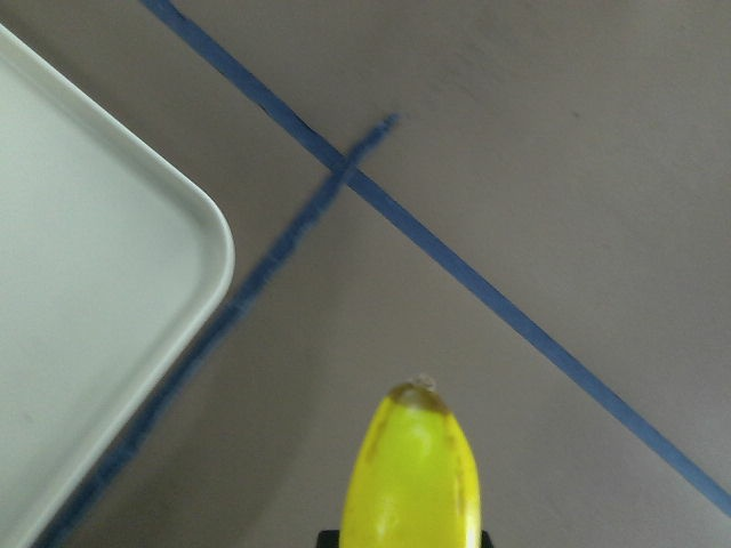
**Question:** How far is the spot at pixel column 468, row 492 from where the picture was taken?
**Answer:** 14.6cm

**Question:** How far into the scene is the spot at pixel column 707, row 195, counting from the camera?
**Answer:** 30.8cm

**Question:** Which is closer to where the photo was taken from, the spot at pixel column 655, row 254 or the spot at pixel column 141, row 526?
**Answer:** The spot at pixel column 141, row 526

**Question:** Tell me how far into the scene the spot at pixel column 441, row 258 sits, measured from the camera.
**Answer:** 27.2cm

